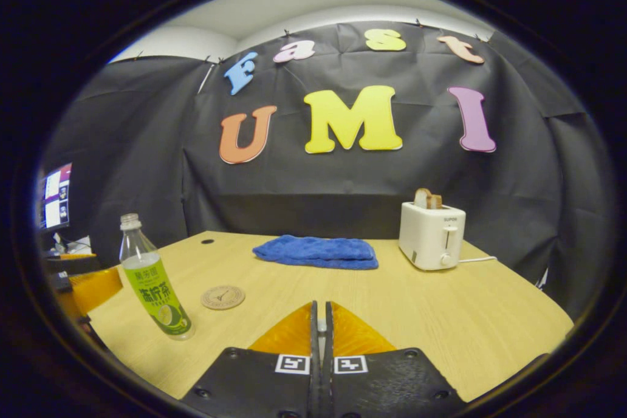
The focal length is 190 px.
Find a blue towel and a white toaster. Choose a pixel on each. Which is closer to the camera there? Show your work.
Blue towel: pixel (338, 252), depth ~ 52.4 cm
White toaster: pixel (432, 226), depth ~ 39.8 cm
Compare the depths: 39.8 < 52.4
Closer: white toaster
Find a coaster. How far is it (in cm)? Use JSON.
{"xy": [222, 298], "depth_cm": 31.4}
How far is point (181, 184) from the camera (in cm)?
80.1
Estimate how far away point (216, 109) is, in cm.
74.6
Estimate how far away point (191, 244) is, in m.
0.627
